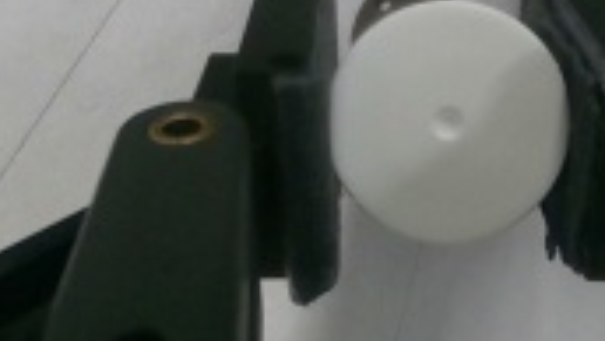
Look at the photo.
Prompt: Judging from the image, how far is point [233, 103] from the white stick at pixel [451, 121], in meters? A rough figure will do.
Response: 0.03 meters.

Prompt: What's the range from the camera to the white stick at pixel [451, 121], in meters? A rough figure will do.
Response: 0.09 meters.

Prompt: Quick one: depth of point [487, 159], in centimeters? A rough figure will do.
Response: 9 centimeters.

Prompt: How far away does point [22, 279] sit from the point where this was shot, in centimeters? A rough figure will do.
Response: 8 centimeters.

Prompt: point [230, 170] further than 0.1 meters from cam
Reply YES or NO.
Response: NO.

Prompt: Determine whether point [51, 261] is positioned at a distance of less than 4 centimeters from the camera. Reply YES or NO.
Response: NO.

